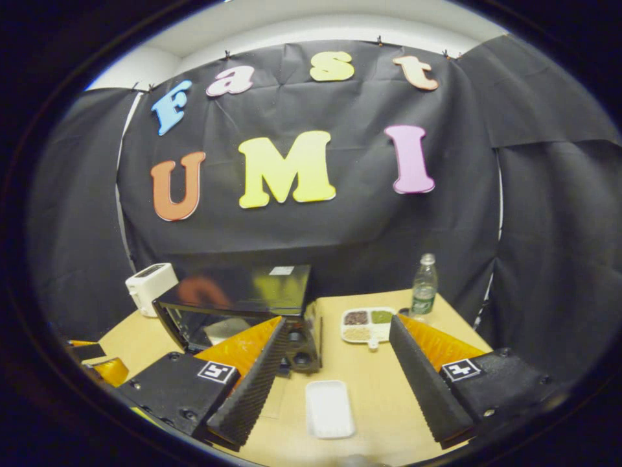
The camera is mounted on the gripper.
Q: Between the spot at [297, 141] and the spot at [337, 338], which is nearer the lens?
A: The spot at [337, 338].
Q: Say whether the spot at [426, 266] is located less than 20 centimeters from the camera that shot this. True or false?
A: False.
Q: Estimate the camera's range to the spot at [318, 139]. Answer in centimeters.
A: Approximately 70.0 centimeters.
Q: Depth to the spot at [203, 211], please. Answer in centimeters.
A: Approximately 75.5 centimeters.
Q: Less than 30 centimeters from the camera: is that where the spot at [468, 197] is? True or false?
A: False.
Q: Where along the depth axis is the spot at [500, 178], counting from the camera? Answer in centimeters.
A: Approximately 59.1 centimeters.
